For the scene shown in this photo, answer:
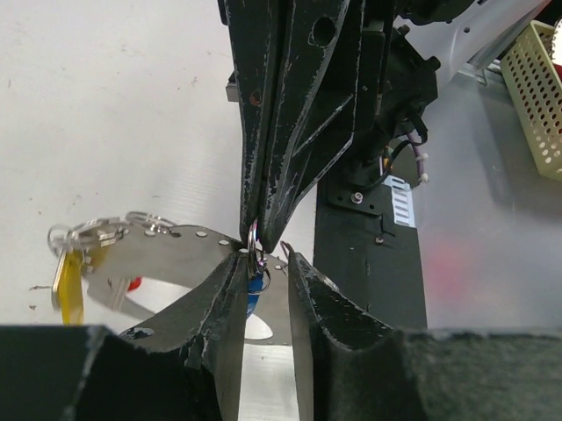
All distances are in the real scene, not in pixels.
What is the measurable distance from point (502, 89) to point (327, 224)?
0.478m

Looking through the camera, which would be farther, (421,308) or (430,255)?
(430,255)

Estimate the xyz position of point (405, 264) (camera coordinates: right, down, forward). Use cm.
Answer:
(13.7, 6.0, 42.6)

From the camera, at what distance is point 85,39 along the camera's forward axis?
1.453ft

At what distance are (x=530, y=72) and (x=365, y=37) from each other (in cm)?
60.3

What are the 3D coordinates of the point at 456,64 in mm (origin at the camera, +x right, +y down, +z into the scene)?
(169, -141, 371)

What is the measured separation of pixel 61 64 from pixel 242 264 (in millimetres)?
412

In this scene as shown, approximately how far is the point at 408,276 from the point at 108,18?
47.6cm

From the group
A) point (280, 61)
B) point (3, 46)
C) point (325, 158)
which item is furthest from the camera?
point (3, 46)

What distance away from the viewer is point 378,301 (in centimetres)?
39.2

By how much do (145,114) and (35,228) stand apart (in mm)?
166

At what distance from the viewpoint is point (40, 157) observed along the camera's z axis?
357mm

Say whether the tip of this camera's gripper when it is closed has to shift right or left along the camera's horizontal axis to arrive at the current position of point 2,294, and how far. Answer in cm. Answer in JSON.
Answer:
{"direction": "left", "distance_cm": 21.5}

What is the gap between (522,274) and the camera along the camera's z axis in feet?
1.551

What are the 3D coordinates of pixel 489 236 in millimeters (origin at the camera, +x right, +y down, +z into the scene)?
(264, 33, 487)

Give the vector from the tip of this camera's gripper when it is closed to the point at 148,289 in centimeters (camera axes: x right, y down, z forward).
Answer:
(-11.0, 4.9, 18.0)

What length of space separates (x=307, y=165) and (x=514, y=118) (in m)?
0.610

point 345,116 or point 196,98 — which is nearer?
point 345,116

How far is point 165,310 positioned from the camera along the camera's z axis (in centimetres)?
8.6

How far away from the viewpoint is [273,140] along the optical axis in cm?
14.1

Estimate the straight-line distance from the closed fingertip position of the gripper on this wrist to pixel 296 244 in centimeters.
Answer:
25.0

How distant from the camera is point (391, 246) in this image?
1.414 feet

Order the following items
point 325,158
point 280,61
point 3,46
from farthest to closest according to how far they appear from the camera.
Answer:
point 3,46, point 325,158, point 280,61

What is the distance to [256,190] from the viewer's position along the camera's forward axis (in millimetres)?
144

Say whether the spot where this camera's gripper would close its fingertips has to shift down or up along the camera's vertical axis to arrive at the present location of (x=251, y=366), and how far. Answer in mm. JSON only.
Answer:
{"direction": "down", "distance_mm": 113}

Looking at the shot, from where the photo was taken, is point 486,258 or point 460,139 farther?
point 460,139

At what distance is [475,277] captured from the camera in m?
0.448
